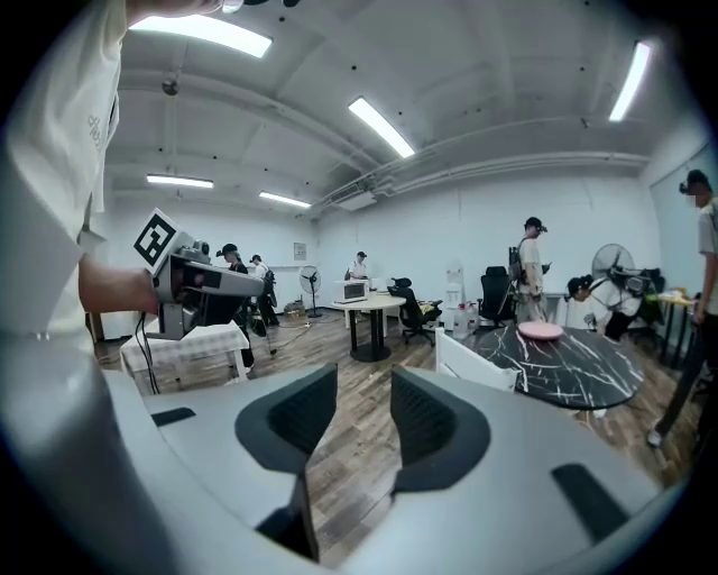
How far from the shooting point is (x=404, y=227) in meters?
3.531

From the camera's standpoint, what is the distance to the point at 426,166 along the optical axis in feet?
9.342

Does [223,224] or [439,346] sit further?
[223,224]

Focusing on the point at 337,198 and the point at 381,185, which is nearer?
the point at 381,185

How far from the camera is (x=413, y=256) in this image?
342.2 cm

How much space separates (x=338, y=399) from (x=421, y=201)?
366.8 cm

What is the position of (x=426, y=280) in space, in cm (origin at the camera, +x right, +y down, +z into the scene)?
(129.0, -9.2, 324.5)

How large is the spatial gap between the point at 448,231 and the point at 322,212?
4.116m

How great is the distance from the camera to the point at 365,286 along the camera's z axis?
7.215 ft

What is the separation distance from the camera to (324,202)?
426.4 centimetres

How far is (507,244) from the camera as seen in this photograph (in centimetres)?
226.3

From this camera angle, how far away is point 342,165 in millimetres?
3191

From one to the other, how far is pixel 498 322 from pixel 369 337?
6.752ft

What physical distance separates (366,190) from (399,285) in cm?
234.2

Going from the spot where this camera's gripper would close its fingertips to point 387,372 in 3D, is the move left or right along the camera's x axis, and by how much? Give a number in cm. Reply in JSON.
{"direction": "right", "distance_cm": 28.7}

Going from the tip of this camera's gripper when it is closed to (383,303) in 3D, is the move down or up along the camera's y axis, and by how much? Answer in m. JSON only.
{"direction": "down", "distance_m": 0.165}

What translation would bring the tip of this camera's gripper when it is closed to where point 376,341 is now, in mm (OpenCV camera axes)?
(182, 645, 1896)

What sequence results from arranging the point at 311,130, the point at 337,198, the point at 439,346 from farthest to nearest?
the point at 337,198 → the point at 311,130 → the point at 439,346

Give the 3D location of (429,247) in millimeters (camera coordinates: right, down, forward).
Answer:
(1333, -740, 3198)

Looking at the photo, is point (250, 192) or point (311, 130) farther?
point (250, 192)

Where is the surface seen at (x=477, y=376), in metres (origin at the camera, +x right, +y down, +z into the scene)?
(0.300, 0.240, 0.360)

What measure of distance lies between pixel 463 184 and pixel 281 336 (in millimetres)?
4504

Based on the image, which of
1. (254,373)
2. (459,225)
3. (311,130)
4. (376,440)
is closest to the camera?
(376,440)

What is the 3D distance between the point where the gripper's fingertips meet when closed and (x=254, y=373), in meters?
2.253

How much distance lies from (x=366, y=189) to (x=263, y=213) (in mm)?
3008

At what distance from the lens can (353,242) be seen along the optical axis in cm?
452.7

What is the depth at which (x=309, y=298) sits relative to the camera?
17.532 feet
